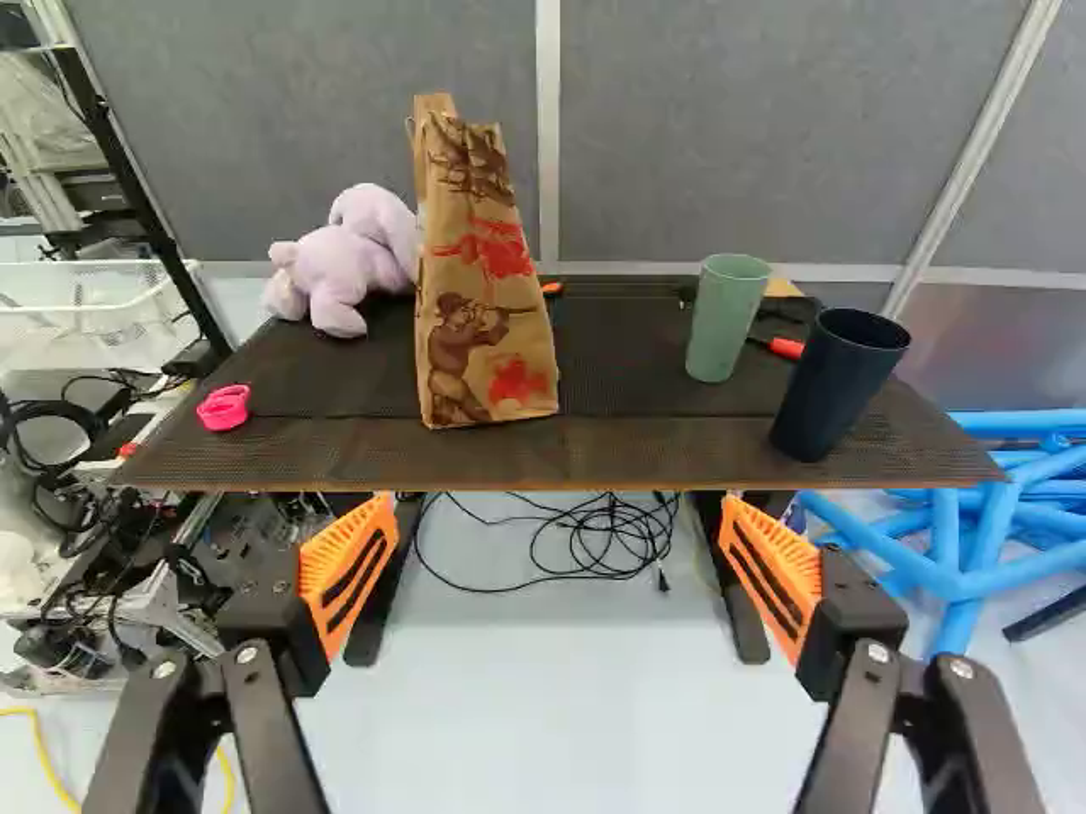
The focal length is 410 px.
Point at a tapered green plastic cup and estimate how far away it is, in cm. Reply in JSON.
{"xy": [733, 280], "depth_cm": 51.6}
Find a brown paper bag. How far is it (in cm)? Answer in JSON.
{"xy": [484, 343], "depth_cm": 45.9}
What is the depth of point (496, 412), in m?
0.530
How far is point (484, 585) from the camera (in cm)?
105.1
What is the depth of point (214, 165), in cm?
86.4
